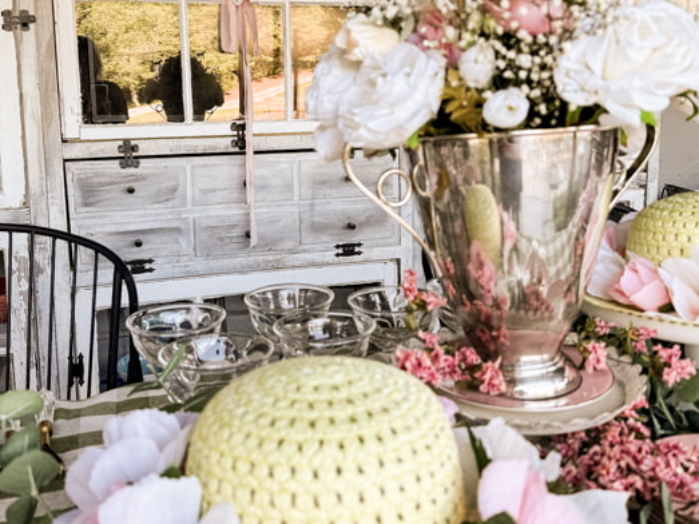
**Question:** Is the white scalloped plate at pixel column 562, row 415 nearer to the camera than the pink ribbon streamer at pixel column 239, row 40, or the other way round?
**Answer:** The white scalloped plate.

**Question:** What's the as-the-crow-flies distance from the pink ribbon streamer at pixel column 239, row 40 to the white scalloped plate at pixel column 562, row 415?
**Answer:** ~1.84 metres.

